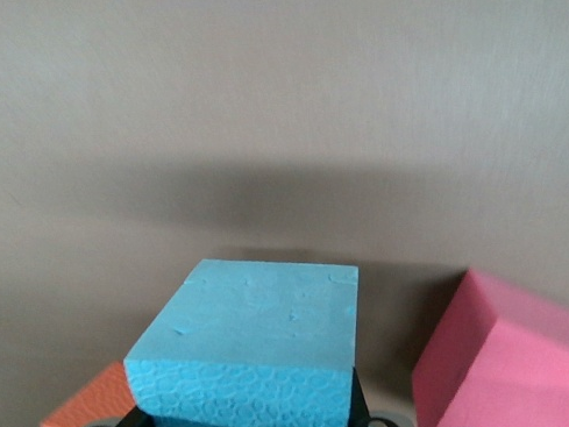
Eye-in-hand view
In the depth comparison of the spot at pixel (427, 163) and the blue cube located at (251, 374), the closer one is the blue cube located at (251, 374).
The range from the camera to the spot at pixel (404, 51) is 0.19 meters.
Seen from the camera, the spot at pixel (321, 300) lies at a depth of 0.14 meters.
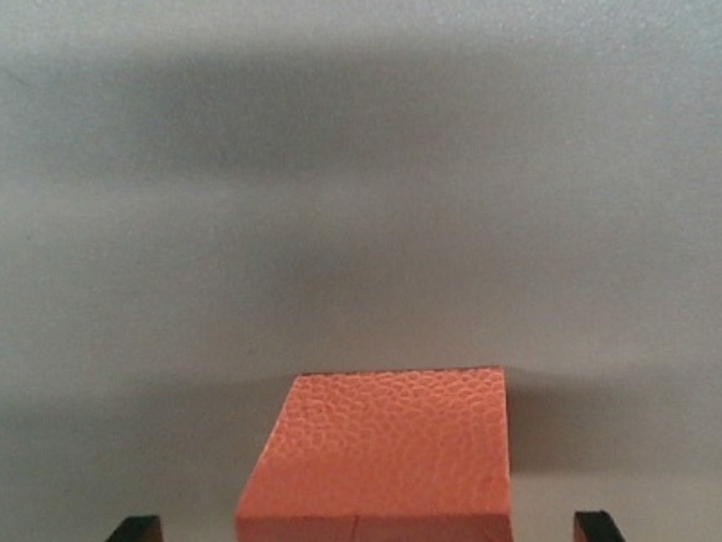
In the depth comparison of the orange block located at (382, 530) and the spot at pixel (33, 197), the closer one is the orange block located at (382, 530).
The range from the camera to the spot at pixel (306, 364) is 0.20 meters.
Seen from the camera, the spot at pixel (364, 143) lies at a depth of 0.17 meters.
